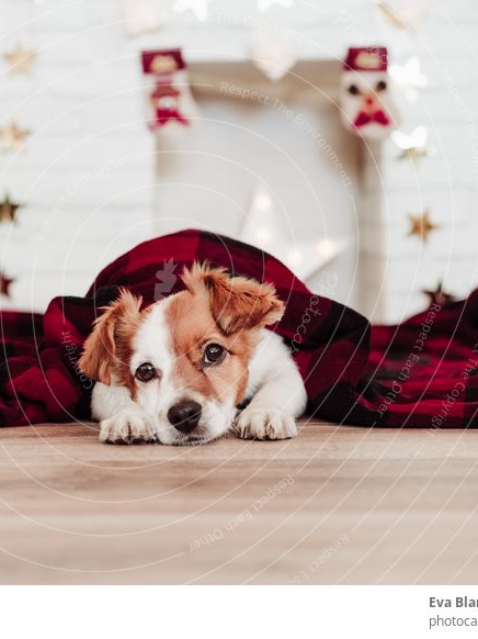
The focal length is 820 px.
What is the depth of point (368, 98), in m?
3.170
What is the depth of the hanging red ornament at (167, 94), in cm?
319.9
